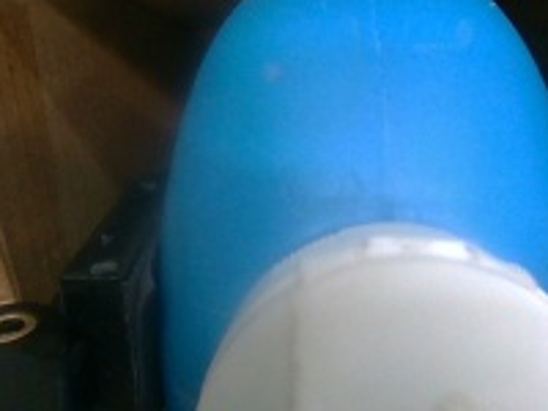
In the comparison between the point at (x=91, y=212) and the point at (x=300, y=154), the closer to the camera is the point at (x=300, y=154).
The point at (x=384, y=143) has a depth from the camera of 7 cm.
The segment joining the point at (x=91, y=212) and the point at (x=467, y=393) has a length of 6 cm.
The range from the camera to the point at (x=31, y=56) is 10 cm.
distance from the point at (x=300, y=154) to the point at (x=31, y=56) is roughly 5 cm
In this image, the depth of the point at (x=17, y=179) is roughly 9 cm.
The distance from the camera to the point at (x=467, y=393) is 5 cm.
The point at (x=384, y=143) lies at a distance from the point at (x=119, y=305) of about 4 cm.
